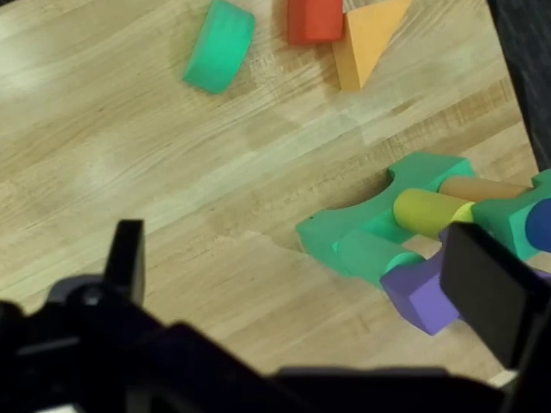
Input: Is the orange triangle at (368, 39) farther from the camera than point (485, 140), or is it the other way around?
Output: Point (485, 140)
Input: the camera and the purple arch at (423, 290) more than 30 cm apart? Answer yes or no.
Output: Yes
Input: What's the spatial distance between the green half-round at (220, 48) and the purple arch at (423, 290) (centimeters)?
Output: 24.8 cm
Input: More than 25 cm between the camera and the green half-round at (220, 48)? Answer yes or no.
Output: Yes
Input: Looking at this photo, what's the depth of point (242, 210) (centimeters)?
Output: 53.6 cm
